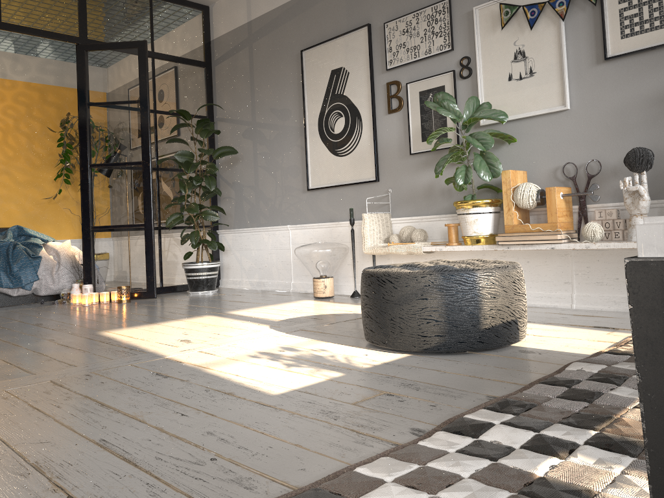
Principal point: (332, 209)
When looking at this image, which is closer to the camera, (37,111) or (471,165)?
(471,165)

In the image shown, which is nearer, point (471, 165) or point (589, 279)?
point (589, 279)

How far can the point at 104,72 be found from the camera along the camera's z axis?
515 centimetres

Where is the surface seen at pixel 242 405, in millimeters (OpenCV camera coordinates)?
(-272, 593, 1738)

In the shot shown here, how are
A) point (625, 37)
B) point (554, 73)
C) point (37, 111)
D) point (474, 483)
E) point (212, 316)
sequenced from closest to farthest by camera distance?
1. point (474, 483)
2. point (625, 37)
3. point (554, 73)
4. point (212, 316)
5. point (37, 111)

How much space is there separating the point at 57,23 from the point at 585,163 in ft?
14.7

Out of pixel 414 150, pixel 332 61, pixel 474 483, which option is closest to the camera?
pixel 474 483

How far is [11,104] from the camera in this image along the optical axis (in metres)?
7.18

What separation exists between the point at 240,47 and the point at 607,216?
155 inches

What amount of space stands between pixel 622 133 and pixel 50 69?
23.0 ft

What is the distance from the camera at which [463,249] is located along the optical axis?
354cm

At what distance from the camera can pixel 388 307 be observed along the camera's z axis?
2357 mm

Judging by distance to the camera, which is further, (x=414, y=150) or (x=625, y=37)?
(x=414, y=150)

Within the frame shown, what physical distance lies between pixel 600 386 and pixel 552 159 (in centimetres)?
204

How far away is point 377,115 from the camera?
4443 mm

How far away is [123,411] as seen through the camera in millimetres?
1738

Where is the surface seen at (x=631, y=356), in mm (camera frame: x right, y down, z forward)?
(1053, 517, 2015)

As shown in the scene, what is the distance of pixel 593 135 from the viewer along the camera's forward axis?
3.27 metres

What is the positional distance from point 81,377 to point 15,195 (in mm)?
5818

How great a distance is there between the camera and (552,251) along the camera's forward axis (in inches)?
136

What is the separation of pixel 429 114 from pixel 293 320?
1.75 meters

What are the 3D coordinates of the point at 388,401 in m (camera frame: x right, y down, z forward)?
(0.17, 0.57, 1.70)

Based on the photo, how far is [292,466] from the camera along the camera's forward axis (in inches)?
49.6
